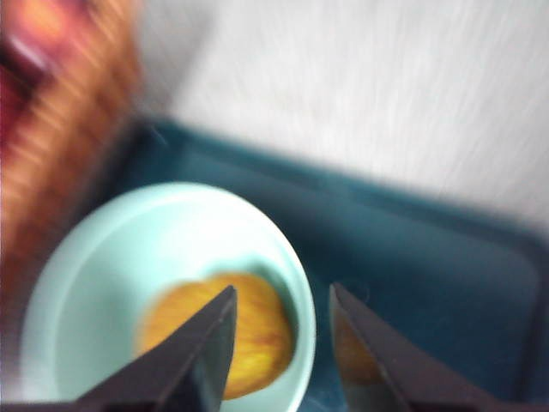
> the depth at the surface at (317, 316)?
[a] 201 mm
[b] 132 mm
a
> I'm trying to figure out if the surface at (386, 48) or the surface at (482, 222) is closer to the camera. Which?
[a] the surface at (386, 48)
[b] the surface at (482, 222)
b
> Let me know the depth of the bowl at (129, 249).
[a] 95 mm
[b] 189 mm
b
> camera distance: the surface at (346, 282) less than the golden oval fruit at (262, 343)?
[a] Yes
[b] No
b
> Compare the surface at (515, 245) with the surface at (389, 103): which one is closer to the camera?
[a] the surface at (389, 103)
[b] the surface at (515, 245)
b
> Depth to the surface at (157, 160), please.
[a] 124 mm
[b] 62 mm
[c] 31 mm
[d] 250 mm
d
> Roughly how far is the bowl at (129, 249) from the golden oval fruit at (262, 343) in the actual scene?
[a] 80 mm
[b] 271 mm
[c] 147 mm
a
